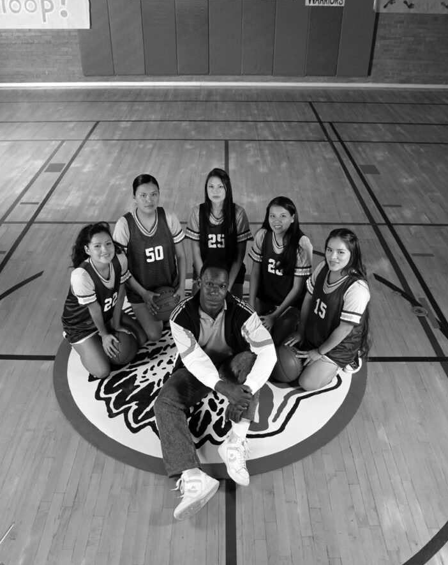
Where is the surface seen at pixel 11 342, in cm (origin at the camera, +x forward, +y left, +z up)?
(383, 157, -44)

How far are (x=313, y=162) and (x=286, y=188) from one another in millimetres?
1008

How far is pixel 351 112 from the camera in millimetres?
9146

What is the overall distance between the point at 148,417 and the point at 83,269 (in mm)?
978

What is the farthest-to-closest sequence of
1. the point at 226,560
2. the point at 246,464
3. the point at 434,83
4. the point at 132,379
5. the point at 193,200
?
the point at 434,83
the point at 193,200
the point at 132,379
the point at 246,464
the point at 226,560

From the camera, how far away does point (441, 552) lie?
97.7 inches

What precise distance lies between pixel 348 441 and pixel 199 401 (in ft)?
2.99

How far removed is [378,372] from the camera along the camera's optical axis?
3.56 metres

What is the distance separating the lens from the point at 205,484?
2.62m

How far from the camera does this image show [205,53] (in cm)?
1022

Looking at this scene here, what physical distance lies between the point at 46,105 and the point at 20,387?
742 cm

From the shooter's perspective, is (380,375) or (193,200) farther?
(193,200)

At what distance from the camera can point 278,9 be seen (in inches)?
387

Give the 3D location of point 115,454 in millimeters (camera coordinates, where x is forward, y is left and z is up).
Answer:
(2929, 619, -976)

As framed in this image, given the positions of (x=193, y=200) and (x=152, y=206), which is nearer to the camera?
(x=152, y=206)

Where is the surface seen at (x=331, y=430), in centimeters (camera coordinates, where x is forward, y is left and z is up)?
(309, -64, -88)

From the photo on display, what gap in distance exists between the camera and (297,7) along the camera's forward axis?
9818mm

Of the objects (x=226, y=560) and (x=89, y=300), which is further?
(x=89, y=300)

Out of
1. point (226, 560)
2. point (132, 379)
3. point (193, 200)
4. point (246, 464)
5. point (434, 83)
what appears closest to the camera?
point (226, 560)

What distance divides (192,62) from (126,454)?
904 cm

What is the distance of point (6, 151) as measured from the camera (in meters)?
7.47

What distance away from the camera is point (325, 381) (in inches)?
129

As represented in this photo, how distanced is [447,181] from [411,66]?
189 inches
